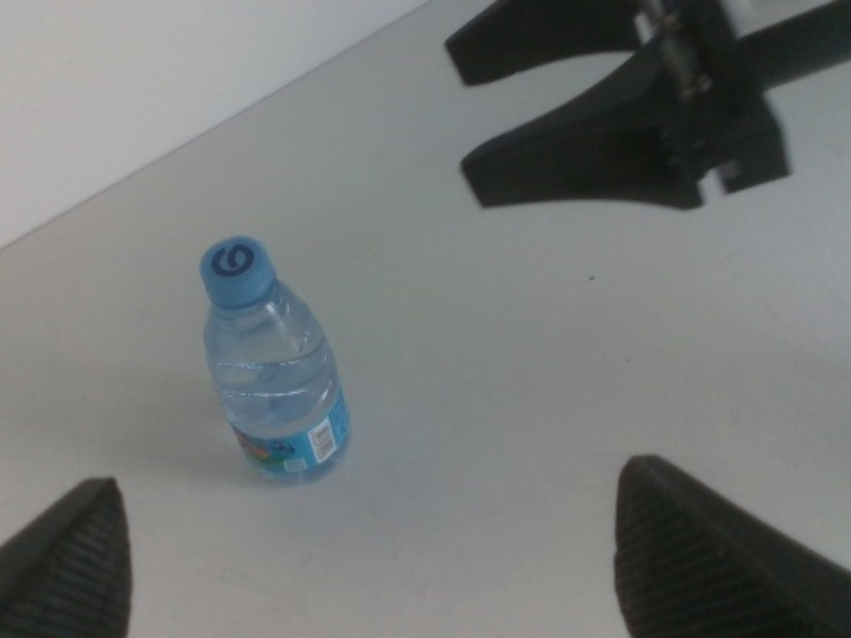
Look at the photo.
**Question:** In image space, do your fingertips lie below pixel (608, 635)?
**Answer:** No.

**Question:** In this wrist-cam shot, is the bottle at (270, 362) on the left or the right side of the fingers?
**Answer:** Should be left.

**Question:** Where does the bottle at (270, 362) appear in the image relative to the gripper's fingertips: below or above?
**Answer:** The bottle at (270, 362) appears above the gripper's fingertips in the image.

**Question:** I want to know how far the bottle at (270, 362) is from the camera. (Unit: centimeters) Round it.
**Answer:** I'd say 38cm.

